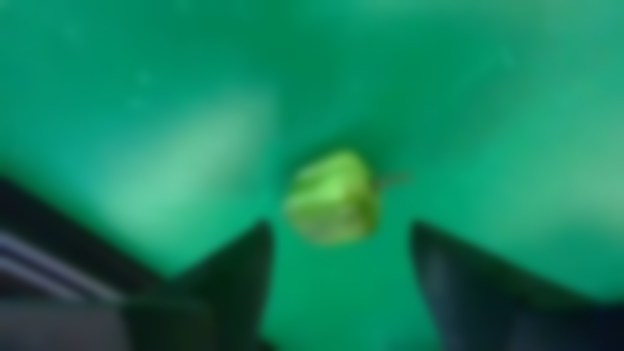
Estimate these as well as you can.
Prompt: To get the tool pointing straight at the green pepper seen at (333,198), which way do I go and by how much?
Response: Left 4 mm, up 14 mm

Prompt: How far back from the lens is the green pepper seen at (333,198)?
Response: 103 mm

